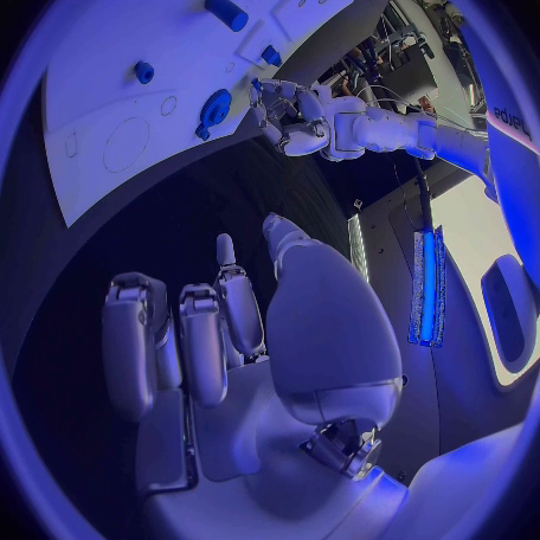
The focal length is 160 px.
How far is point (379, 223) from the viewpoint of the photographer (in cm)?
250.9

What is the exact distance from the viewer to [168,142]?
0.184 metres

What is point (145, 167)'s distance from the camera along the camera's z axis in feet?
0.573

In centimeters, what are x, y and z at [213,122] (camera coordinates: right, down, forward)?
(-9.5, -19.8, 21.5)

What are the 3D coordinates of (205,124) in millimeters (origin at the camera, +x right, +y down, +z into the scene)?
(-106, -191, 209)

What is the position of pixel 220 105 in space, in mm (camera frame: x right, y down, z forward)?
(-79, -210, 197)

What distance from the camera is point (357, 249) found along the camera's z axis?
2.696 metres

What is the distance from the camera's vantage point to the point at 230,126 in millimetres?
318

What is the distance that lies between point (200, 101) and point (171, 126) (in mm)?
52

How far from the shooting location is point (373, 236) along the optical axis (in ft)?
8.176

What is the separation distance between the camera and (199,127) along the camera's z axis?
0.702ft

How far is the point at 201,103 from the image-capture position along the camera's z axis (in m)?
0.174

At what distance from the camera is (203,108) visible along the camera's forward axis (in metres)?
0.185
